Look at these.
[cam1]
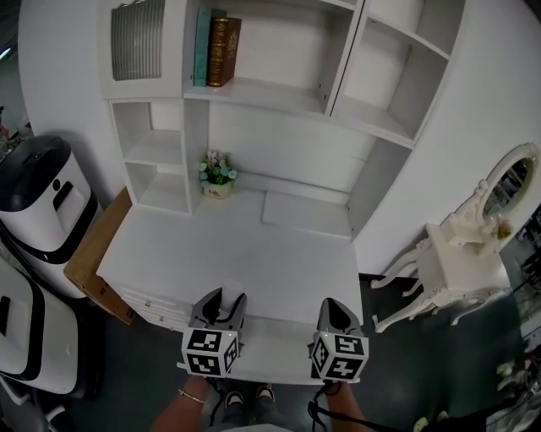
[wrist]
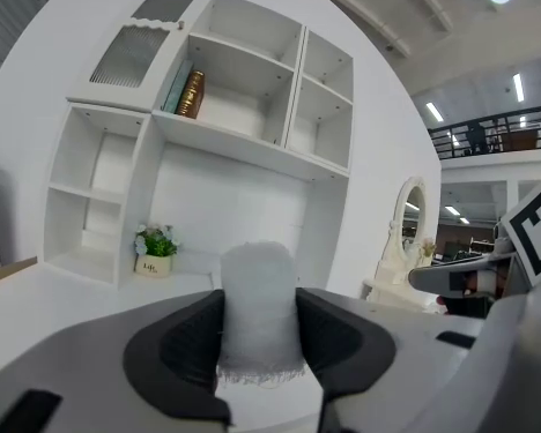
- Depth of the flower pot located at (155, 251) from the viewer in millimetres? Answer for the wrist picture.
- around 505 mm
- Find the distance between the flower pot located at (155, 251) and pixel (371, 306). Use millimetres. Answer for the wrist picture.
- around 613 mm
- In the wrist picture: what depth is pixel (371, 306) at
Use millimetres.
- around 72 mm
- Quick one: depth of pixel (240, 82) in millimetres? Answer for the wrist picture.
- around 600 mm
